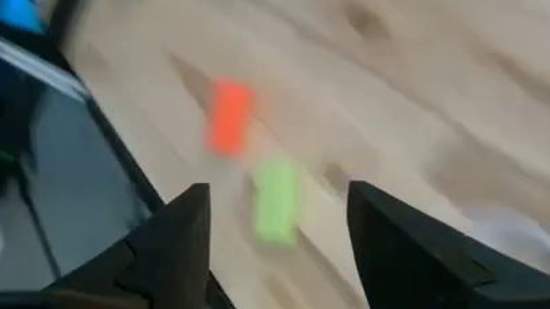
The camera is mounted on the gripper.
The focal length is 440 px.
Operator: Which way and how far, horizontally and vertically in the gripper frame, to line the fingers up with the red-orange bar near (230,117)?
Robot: left 2.2 cm; down 7.5 cm
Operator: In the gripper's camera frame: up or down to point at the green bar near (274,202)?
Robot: down
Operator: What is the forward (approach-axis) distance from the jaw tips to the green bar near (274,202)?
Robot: about 20.8 cm
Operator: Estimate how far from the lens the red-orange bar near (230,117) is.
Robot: about 38.8 cm
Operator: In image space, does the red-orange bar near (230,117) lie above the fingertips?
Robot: yes
